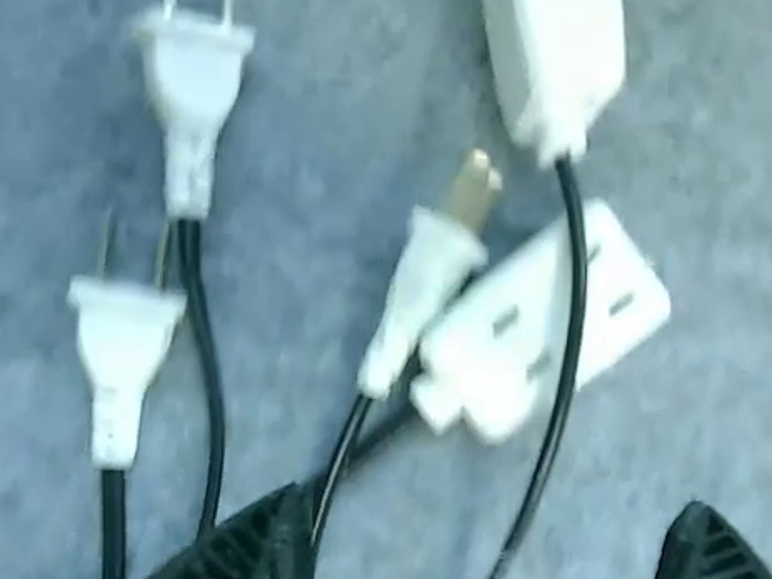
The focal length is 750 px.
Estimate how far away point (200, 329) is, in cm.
17.2
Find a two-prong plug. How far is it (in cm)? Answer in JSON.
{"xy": [129, 321], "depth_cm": 16.4}
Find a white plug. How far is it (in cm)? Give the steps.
Location: (556, 22)
Edge pixels: (493, 71), (624, 53)
Span in the image = sqrt((624 - 493)^2 + (71 - 53)^2) = 132 px
Real span: about 2.7 cm
Distance from the camera = focal length * real span / span in the image = 750 * 2.7 / 132 = 15.3 cm
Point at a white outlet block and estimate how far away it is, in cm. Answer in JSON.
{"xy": [492, 354], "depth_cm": 16.2}
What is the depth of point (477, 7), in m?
0.17
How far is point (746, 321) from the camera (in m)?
0.18
